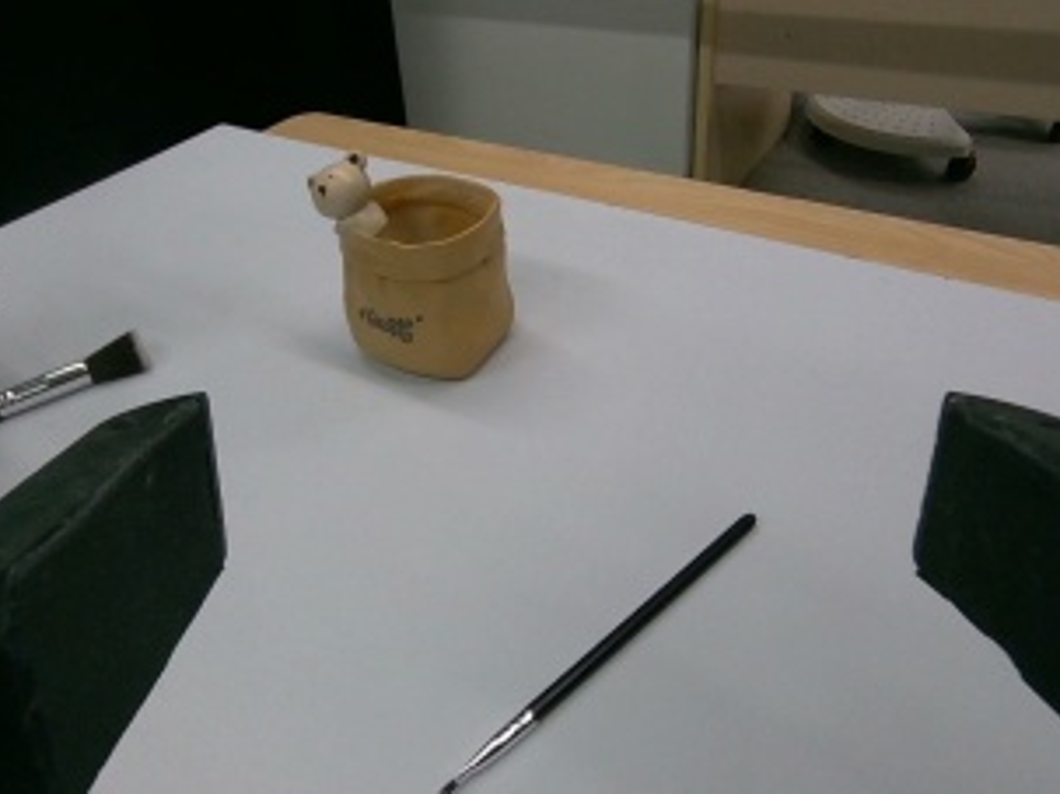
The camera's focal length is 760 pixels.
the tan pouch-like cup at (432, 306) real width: 3.0 inches.
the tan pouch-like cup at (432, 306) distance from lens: 13.6 inches.
